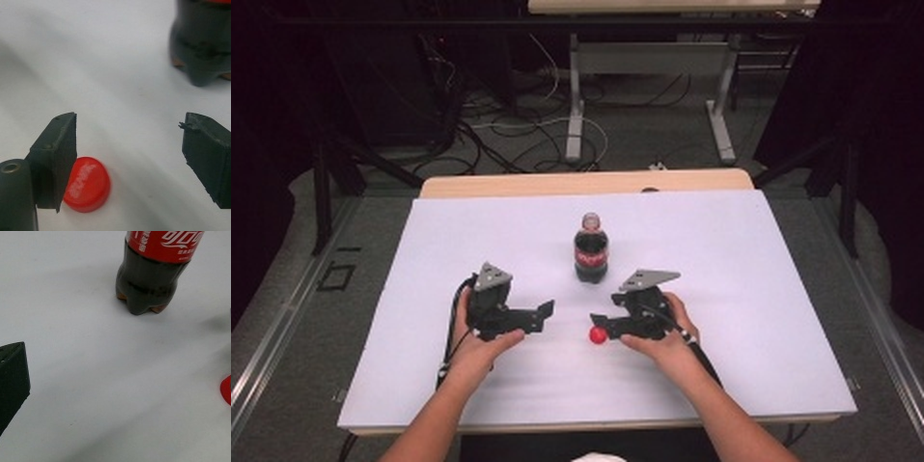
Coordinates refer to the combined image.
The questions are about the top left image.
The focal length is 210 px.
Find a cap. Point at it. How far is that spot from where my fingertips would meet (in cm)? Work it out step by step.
Where the fingertips would meet: at (127, 127), depth ≈ 11.2 cm
Cap: at (87, 183), depth ≈ 11.9 cm
Ahead = object depth − fingertip depth = 11.9 − 11.2 = 0.7 cm
Right of the fingertips ≈ -2.3 cm
Down from the fingertips ≈ 3.2 cm
Straight-line distance = √(ahead² + right² + down²) = √(0.7² + (-2.3)² + 3.2²) = 4.0 cm
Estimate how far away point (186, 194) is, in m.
0.12
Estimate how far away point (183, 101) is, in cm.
15.2
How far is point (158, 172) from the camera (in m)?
0.12
